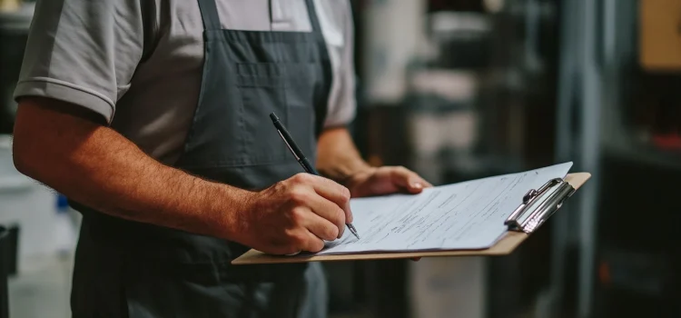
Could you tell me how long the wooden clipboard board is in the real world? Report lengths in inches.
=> I'd guess 12.2 in.
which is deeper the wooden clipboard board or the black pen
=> The black pen, by depth.
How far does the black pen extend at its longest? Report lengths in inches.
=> It comes to about 5.9 in.
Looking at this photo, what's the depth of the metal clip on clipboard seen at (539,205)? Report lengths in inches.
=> I'd say 38.2 in.
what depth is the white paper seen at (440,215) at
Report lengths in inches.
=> Looks like 41.0 in.
